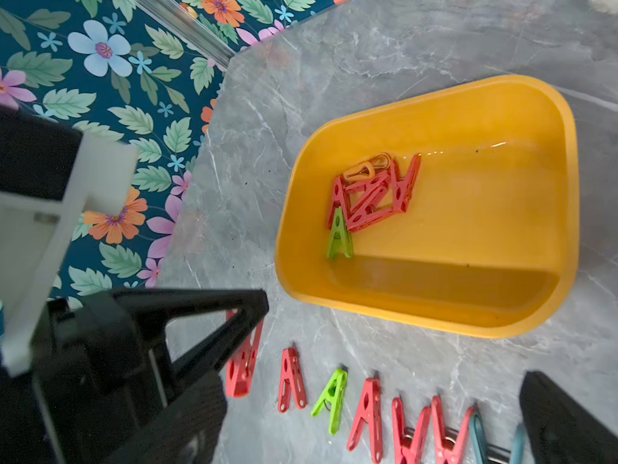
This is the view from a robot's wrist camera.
Q: Which object, pixel 115,159 or pixel 286,208, has more distance to the camera?
A: pixel 286,208
Q: Depth to pixel 523,116, please. A rough figure will do.
A: approximately 204 mm
Q: Guess how far pixel 145,269 is from the lens. A rough figure will do.
A: approximately 694 mm
Q: Is the distance from the camera to pixel 558,356 smaller than the distance from the camera to pixel 564,78? Write 1 for yes and 0 for no.
A: 1
Q: How far from the camera would you say pixel 581,21 is? A rough figure will do.
A: approximately 212 mm
Q: Q: distance between pixel 558,356 and pixel 286,208? A rough figure will do.
A: approximately 247 mm
